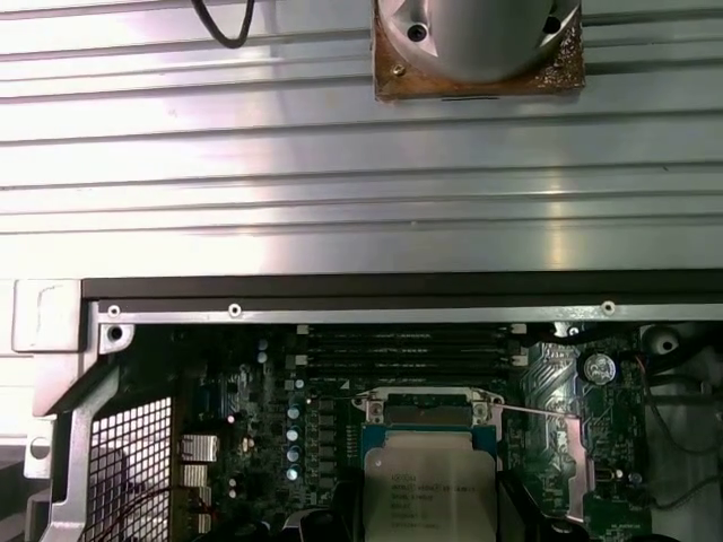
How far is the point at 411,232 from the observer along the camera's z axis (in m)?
0.34

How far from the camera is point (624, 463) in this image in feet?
0.96

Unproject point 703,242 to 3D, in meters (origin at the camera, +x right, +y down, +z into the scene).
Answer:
(0.252, -0.026, 0.326)

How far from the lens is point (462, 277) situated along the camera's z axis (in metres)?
0.17

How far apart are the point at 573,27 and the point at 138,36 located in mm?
340

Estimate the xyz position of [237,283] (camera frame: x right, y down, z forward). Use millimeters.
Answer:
(-47, 2, 171)

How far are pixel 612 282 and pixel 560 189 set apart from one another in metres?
0.20

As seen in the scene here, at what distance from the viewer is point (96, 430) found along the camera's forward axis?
0.19 meters

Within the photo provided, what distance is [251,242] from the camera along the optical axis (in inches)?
13.47

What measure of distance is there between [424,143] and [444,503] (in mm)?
269

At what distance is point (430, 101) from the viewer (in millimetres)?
346

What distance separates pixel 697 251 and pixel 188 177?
1.276 ft

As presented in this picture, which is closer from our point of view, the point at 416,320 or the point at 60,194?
the point at 416,320

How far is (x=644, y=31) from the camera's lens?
0.34 meters

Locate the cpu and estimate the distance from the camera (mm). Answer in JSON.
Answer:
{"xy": [429, 487], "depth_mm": 144}

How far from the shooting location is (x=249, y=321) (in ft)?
0.56

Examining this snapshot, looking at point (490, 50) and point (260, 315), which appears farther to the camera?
point (490, 50)

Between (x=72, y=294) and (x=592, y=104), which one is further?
(x=592, y=104)
